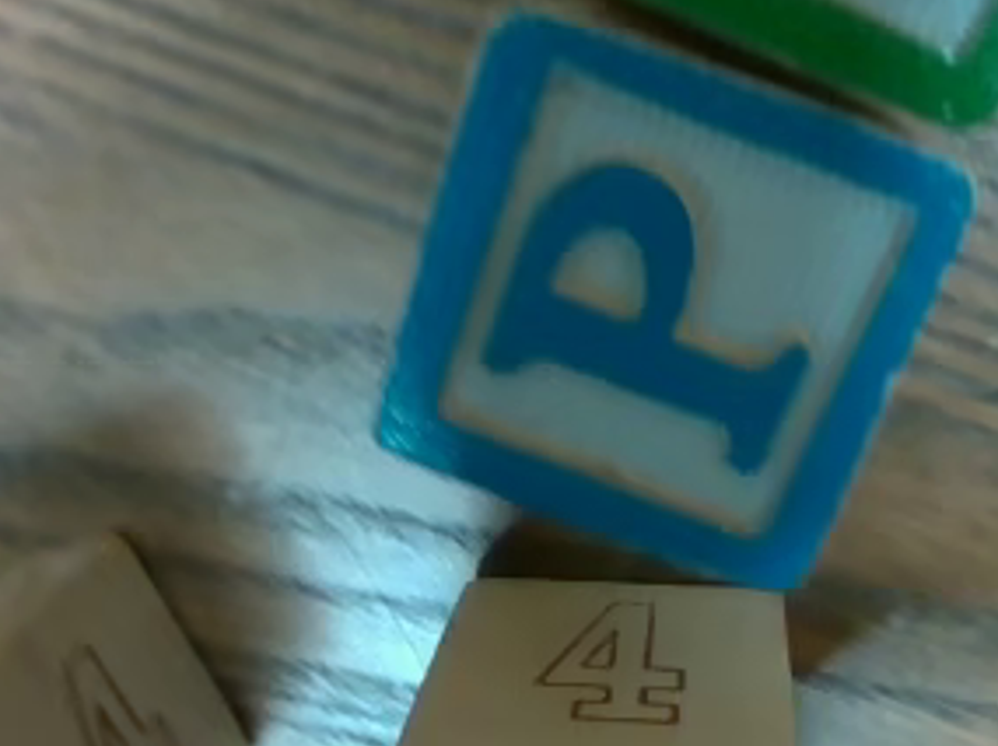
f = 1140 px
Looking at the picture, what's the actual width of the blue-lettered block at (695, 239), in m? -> Approximately 0.029 m.
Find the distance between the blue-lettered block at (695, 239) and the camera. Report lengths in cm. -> Approximately 6.7 cm.
